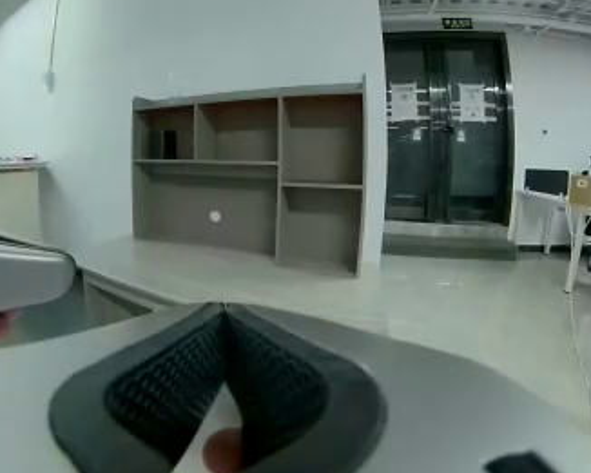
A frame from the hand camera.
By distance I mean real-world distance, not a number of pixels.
The distance of the spot at pixel 421,60 from the spot at pixel 222,245 is about 344 cm.
The Euclidean distance from the spot at pixel 301,156 to the spot at pixel 193,276 measures 52 cm.
The depth of the spot at pixel 318,305 is 69 cm.
The depth of the spot at pixel 421,60 is 294 cm.
For the spot at pixel 193,276 versus the spot at pixel 301,156, closer to the camera is the spot at pixel 193,276.
Between the spot at pixel 222,245 and the spot at pixel 339,102, the lens is nearest to the spot at pixel 339,102.
From the lens, the spot at pixel 182,183 is about 103 cm away.
